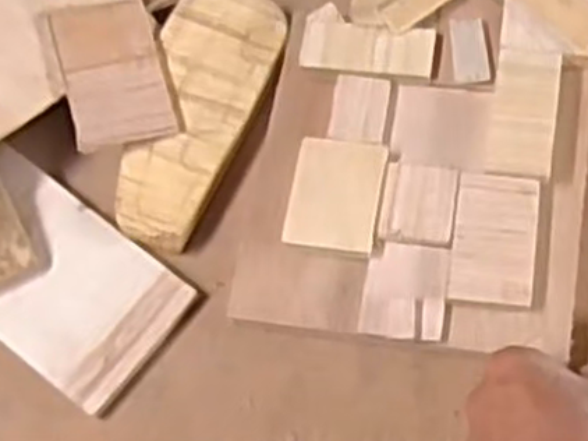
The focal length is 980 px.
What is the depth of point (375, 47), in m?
0.59
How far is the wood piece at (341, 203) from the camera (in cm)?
57.0
